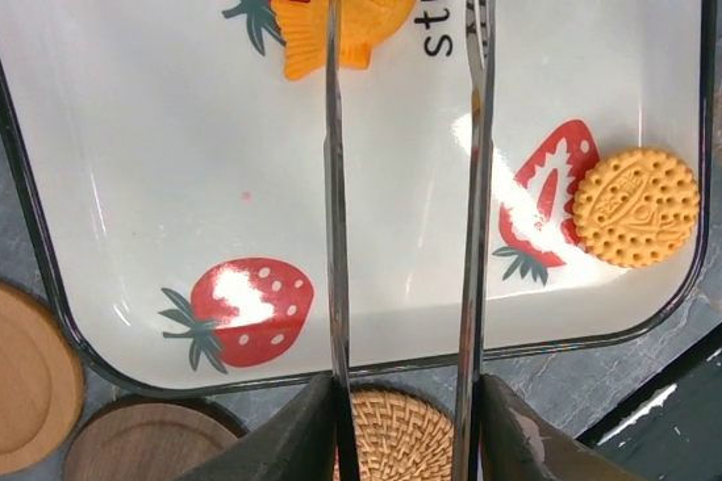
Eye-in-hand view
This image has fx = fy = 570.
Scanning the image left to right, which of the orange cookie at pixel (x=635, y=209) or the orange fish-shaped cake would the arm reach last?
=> the orange cookie
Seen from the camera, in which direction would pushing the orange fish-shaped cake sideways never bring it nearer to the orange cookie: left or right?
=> left
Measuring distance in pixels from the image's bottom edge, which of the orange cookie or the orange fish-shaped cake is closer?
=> the orange cookie
